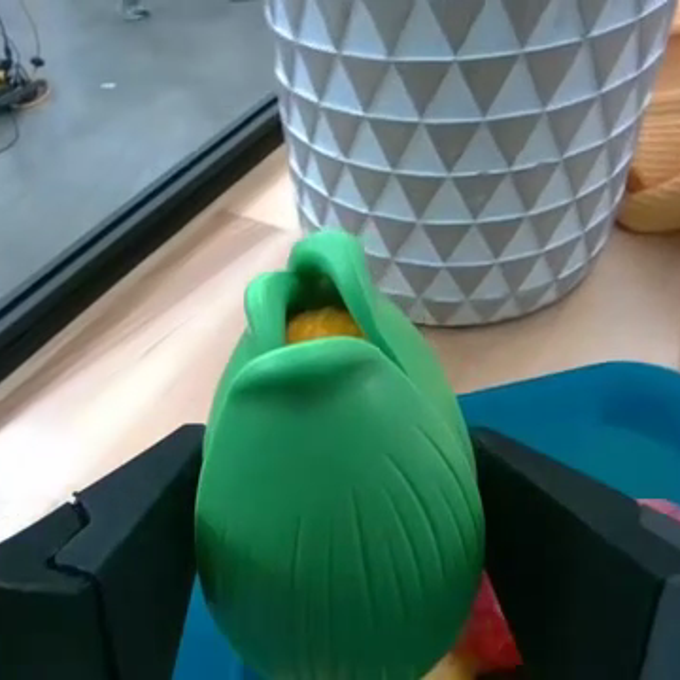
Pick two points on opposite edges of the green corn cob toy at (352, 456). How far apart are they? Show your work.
True size ~ 3.5 cm
Edge pixels: (204, 456), (471, 456)
Size in pixels = 471 - 204 = 267 px
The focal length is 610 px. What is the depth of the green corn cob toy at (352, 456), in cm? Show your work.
Depth = focal length * true size / size in pixels = 610 * 3.5 / 267 = 8.0 cm
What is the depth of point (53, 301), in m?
0.275
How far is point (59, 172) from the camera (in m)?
2.108
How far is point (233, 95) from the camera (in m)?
2.286
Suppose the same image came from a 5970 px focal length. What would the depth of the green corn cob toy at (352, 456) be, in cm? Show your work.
Depth = focal length * true size / size in pixels = 5970 * 3.5 / 267 = 78.3 cm
